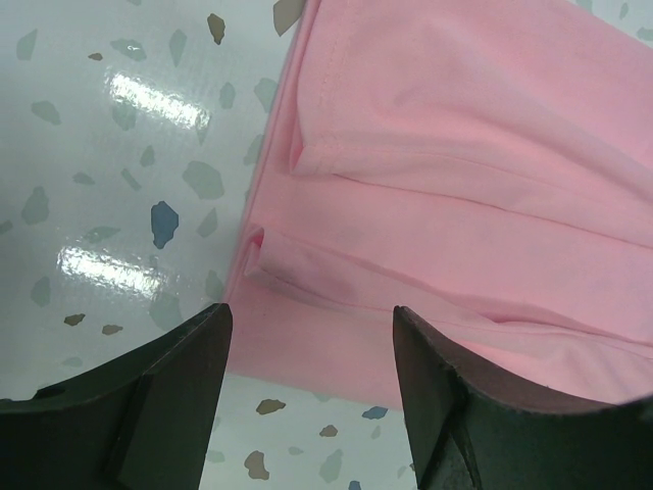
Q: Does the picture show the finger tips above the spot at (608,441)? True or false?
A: True
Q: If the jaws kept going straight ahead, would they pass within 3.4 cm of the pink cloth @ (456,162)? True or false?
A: False
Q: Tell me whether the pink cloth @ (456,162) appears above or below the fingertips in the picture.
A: Above
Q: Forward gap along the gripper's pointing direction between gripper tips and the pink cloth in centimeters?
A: 9.6
